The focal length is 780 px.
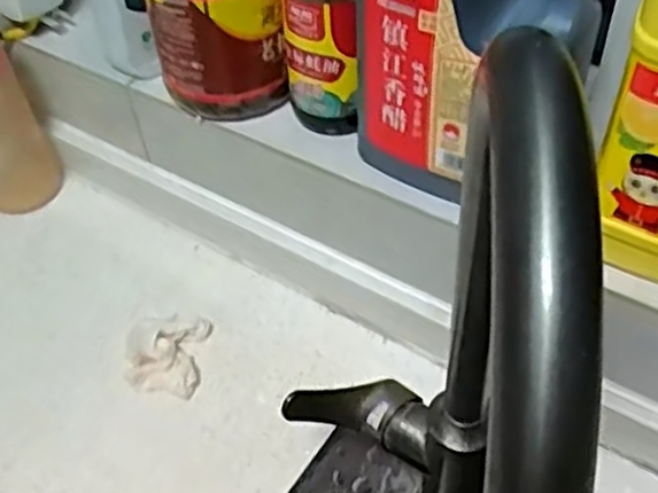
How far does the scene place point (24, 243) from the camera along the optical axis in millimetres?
709

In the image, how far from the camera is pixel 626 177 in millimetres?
432

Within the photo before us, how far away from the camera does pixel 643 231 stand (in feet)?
1.467

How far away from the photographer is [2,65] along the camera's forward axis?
670 mm

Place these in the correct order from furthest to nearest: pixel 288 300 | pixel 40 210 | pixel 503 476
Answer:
pixel 40 210
pixel 288 300
pixel 503 476

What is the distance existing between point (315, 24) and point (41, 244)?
0.354 metres

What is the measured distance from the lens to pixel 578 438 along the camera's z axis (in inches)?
6.39

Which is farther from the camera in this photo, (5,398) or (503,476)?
(5,398)

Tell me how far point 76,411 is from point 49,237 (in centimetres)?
19.6

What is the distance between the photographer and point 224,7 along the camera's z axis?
533 mm

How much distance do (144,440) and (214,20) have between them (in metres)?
0.308

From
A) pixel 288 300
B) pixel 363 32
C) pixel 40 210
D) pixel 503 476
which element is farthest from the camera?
pixel 40 210

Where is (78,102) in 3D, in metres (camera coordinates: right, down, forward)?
(-0.238, -0.137, 0.730)

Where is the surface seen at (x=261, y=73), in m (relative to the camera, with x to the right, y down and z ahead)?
(-0.051, -0.130, 0.583)

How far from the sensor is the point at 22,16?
66.8 cm

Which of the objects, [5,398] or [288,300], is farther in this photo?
[288,300]

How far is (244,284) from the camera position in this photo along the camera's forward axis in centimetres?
66.2

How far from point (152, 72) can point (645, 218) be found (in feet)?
1.303

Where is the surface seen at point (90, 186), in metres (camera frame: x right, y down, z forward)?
(-0.233, -0.059, 0.748)

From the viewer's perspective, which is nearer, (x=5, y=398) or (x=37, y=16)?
(x=5, y=398)

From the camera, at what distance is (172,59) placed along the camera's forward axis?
57.0cm

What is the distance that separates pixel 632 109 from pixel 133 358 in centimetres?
40.2

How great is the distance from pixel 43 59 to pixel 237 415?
1.267 feet
